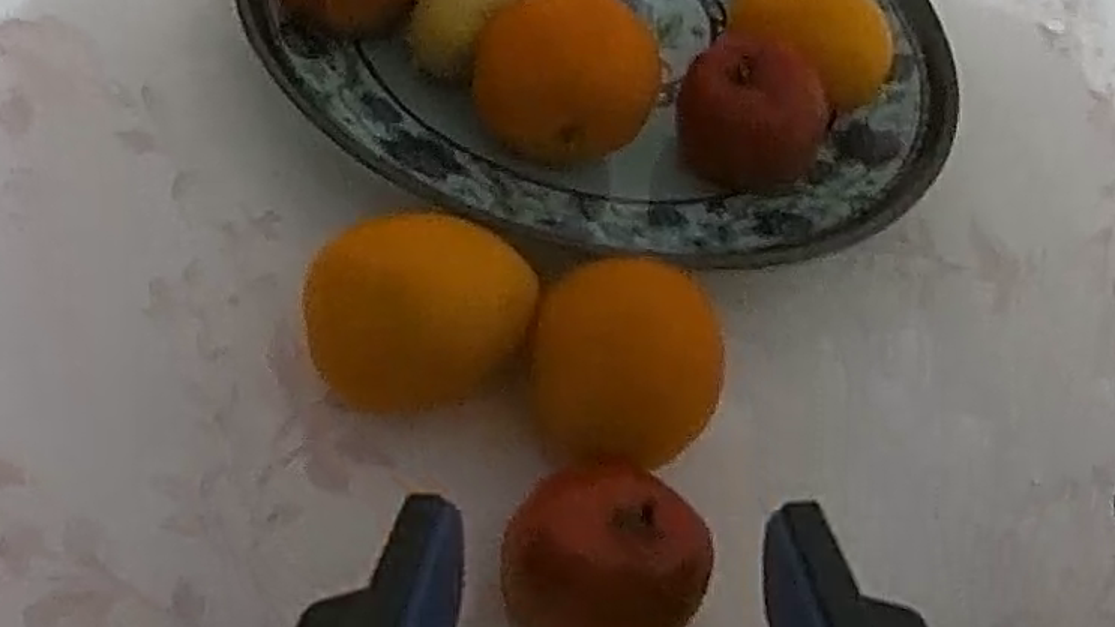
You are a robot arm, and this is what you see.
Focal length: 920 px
(1) A caption banner slides in from one edge of the photo. From which edge, top or bottom, must it come to cover the yellowish fruit at column 414, row 308 before the red apple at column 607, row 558?
(1) top
(2) bottom
Solution: 1
(2) Which piece, left or right, would the red apple land in if the picture were sliced top to bottom at a point between the yellowish fruit at column 414, row 308 and the red apple?
(1) right
(2) left
Solution: 1
(3) Turning the picture a quarter turn counterclockwise, is the yellowish fruit at column 414, row 308 then above or below the red apple?
(1) below
(2) above
Solution: 1
